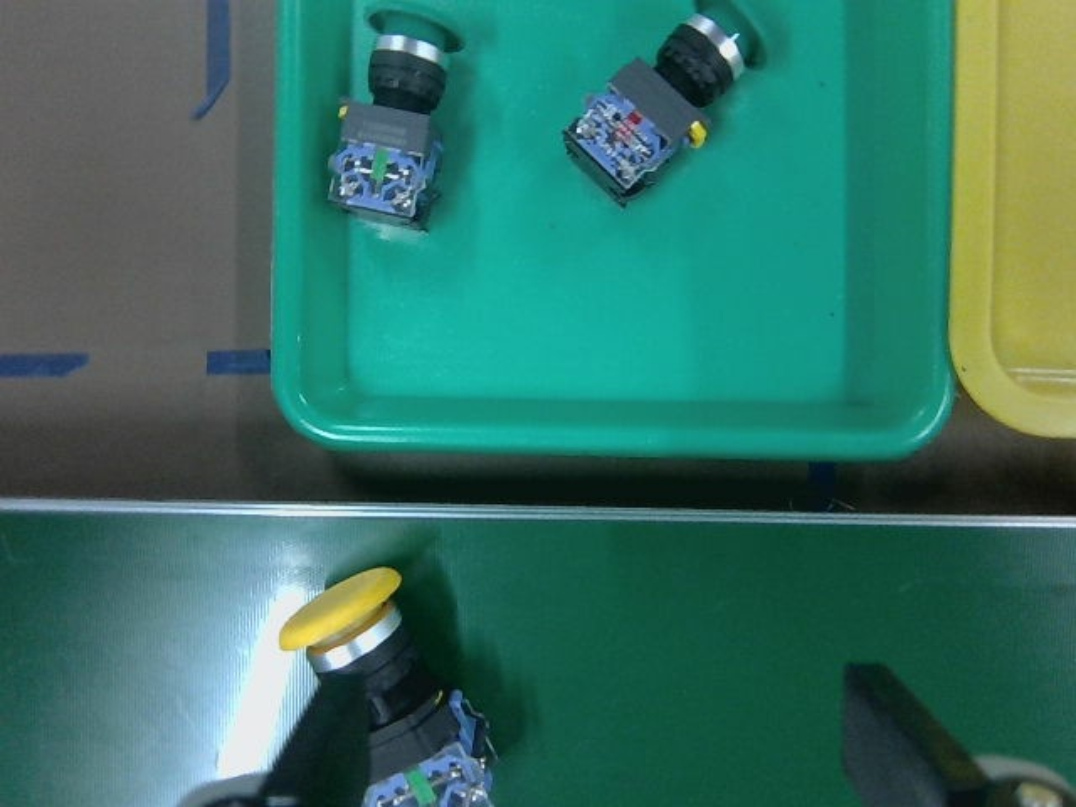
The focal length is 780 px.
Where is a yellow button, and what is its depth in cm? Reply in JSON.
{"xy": [353, 601], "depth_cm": 23.5}
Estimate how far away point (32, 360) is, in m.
0.323
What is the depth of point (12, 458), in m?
0.323
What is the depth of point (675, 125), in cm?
28.0
